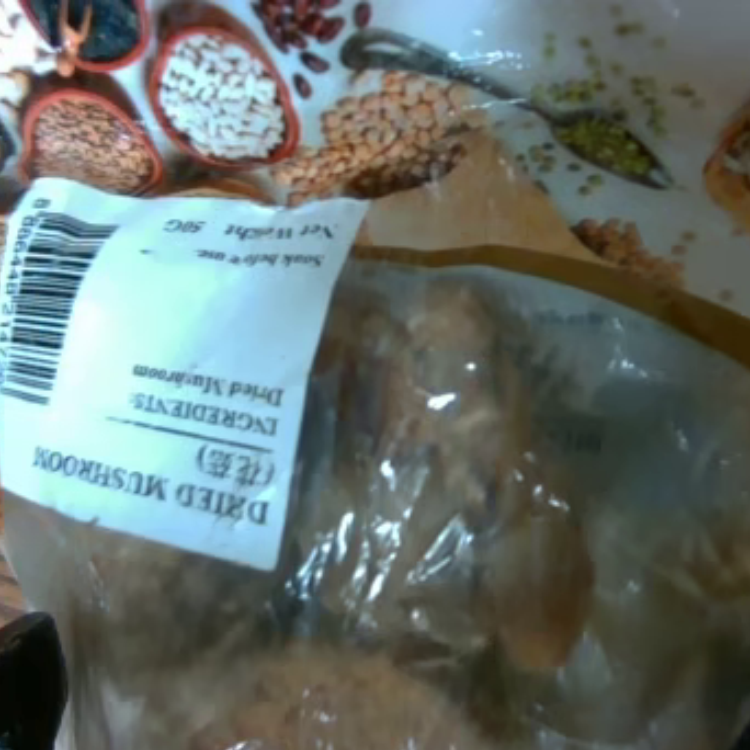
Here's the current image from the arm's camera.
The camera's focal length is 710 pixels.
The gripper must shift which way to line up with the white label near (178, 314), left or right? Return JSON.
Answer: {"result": "left"}
